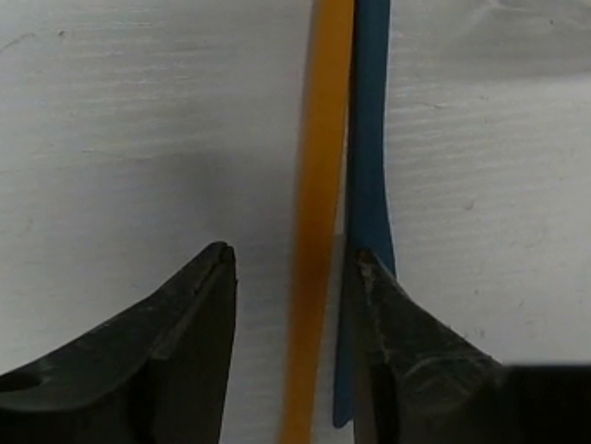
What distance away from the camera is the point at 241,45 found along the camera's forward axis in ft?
0.46

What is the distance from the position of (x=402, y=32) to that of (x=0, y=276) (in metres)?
0.10

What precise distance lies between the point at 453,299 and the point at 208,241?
0.06 meters

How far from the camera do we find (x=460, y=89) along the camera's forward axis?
0.14 metres

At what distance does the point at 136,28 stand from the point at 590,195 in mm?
108

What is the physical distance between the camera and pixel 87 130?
0.14 m

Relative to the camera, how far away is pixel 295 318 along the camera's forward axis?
0.16 metres

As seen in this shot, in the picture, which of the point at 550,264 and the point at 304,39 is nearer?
the point at 304,39

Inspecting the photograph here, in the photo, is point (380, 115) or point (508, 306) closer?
point (380, 115)

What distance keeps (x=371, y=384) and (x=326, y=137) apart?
79 mm

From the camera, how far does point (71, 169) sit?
0.481ft

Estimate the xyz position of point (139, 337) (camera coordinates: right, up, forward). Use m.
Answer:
(-0.021, -0.015, 0.093)

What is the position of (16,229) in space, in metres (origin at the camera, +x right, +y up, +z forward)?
(-0.061, -0.002, 0.151)

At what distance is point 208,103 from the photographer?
14.3 cm

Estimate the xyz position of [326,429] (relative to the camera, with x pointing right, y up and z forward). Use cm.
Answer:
(0.8, -5.3, 17.7)

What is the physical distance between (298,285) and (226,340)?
0.03m

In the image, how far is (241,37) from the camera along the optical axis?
138 mm

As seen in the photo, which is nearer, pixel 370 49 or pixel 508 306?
pixel 370 49

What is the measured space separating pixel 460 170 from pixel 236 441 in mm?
88

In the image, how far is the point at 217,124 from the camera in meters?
0.14

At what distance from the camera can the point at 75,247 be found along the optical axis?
0.504ft
